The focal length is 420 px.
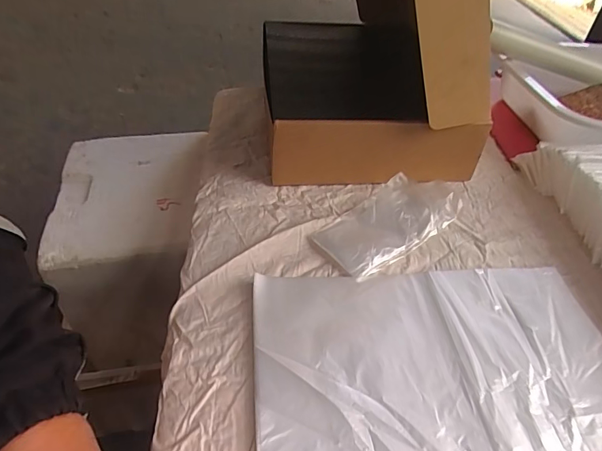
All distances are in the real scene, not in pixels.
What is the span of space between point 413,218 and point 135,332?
1.770 feet

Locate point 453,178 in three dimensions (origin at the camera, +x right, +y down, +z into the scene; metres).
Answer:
(0.192, -0.060, 0.532)

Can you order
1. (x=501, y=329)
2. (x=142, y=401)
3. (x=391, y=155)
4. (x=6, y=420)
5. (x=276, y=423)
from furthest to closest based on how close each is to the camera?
(x=142, y=401)
(x=391, y=155)
(x=501, y=329)
(x=276, y=423)
(x=6, y=420)

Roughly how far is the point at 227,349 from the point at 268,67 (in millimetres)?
400

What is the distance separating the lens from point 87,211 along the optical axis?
26.81 inches

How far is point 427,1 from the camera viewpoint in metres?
0.382

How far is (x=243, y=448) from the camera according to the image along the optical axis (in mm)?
302

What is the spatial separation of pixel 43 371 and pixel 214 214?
249 millimetres

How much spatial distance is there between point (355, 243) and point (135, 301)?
0.436m

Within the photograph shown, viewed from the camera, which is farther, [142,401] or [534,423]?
[142,401]

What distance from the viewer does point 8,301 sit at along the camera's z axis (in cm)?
24.0

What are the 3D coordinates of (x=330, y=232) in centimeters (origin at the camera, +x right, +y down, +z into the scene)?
(3.2, 0.8, 45.2)

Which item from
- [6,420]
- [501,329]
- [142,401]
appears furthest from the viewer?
[142,401]

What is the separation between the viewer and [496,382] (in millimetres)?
338

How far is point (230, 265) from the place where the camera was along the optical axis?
0.422 metres

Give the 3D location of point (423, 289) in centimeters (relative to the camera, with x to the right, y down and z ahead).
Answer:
(11.6, 6.1, 40.4)

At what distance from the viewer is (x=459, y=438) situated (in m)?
0.309

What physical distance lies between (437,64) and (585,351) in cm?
30.1

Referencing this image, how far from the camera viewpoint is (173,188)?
2.379 ft

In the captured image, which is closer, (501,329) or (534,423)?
(534,423)

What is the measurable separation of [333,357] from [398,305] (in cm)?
8.5

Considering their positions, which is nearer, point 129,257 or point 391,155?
point 391,155

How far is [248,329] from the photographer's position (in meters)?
0.372
